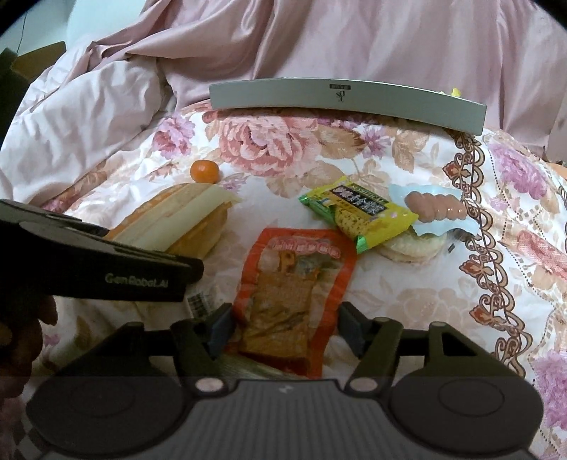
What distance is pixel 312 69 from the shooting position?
51.3 centimetres

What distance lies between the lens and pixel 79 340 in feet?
0.393

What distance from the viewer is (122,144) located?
37.7 cm

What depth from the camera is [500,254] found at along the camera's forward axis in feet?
0.596

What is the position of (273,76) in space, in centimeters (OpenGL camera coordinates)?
(-3.1, 40.1, -53.1)

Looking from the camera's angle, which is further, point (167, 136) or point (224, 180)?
point (167, 136)

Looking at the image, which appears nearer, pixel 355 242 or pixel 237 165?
pixel 355 242

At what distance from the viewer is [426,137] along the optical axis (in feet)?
0.815

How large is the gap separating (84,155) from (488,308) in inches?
20.73

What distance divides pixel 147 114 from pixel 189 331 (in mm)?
504

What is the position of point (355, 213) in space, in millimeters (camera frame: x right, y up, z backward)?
(53, 24, -197)

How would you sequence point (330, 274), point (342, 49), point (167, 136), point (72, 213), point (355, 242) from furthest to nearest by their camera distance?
point (342, 49) > point (167, 136) > point (72, 213) > point (355, 242) > point (330, 274)

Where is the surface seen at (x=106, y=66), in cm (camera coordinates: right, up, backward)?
(-32.3, 31.9, -30.0)

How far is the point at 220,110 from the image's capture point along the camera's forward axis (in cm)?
34.2

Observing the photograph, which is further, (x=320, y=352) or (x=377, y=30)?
(x=377, y=30)

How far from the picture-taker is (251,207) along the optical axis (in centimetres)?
25.9

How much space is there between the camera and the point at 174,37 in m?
0.331

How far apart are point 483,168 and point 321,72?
44.9cm

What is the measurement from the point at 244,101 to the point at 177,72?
0.264 metres

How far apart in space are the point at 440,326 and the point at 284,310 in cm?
7.3

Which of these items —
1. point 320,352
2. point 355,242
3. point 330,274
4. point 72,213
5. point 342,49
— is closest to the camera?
point 320,352

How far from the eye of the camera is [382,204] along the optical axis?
199 millimetres

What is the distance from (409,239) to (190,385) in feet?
0.596
